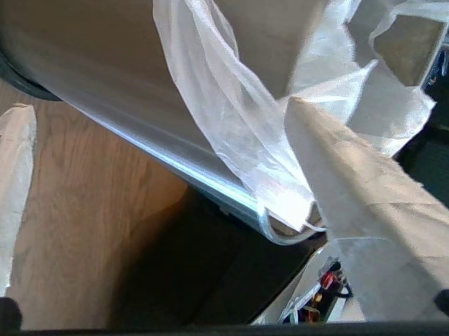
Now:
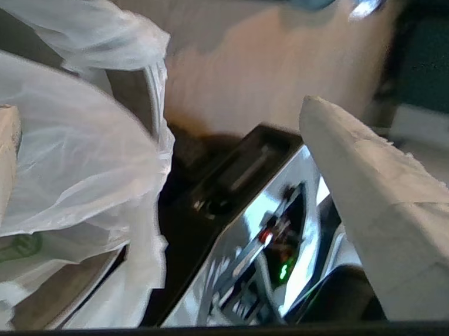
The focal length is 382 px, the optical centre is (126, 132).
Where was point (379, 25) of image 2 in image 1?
hidden
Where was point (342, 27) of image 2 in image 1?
hidden
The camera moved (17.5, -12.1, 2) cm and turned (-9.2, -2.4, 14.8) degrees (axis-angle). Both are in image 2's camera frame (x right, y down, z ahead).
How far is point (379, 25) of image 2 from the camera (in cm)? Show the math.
Same point in image 1: hidden, so can't triangulate
Estimated depth ≈ 151.4 cm
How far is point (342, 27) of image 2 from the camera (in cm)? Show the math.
Same point in image 1: hidden, so can't triangulate
Estimated depth ≈ 125.4 cm
